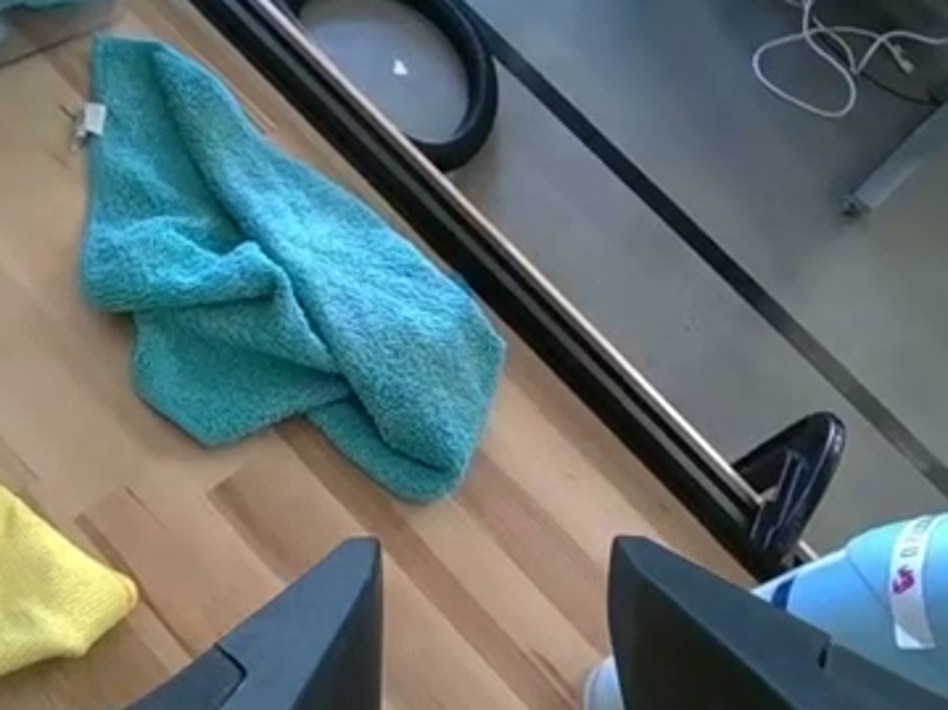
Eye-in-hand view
Would the centre of the photo get closer to the teal towel seen at (x=281, y=283) if the teal towel seen at (x=281, y=283) were nudged slightly rightward? -> yes
To centre the teal towel seen at (x=281, y=283) in the photo, should the camera be panned left or right? -> left
